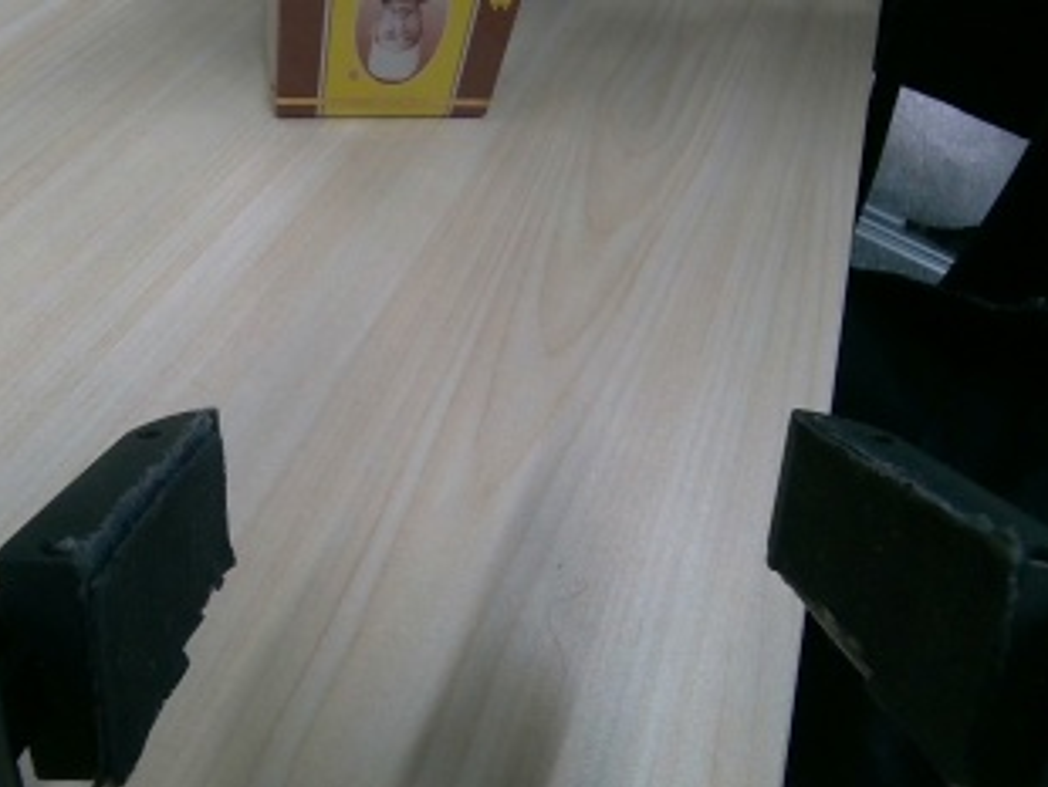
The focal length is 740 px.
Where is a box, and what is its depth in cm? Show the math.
Pixel: (373, 59)
Opposite edges: (272, 59), (502, 59)
Apparent size = 502 - 272 = 230 px
True size: about 5.9 cm
Depth = focal length * true size / apparent size = 740 * 5.9 / 230 = 19.0 cm
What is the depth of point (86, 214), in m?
0.163
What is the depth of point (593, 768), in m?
0.125
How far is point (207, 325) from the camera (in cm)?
15.5
